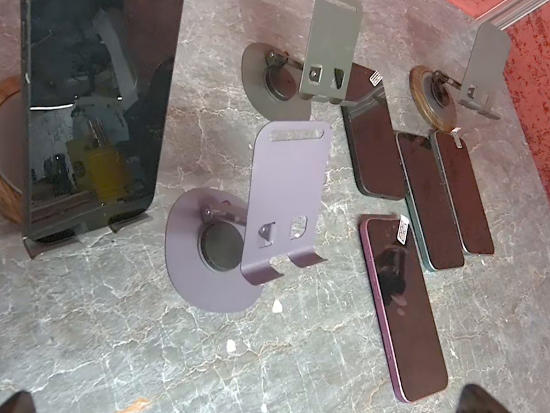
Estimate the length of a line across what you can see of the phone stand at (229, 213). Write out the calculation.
True size ~ 10.0 cm
Endpoints: (170, 210), (317, 219)
Size in the image = sqrt((317 - 170)**2 + (219 - 210)**2) = 147 px
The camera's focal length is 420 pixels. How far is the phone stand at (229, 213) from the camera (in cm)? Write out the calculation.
Distance from the camera = focal length * true size / size in the image = 420 * 10.0 / 147 = 28.6 cm
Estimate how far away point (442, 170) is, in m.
0.512
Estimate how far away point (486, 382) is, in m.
0.429
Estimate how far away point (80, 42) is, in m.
0.176
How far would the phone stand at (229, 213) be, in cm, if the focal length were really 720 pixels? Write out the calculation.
Distance from the camera = focal length * true size / size in the image = 720 * 10.0 / 147 = 49.0 cm
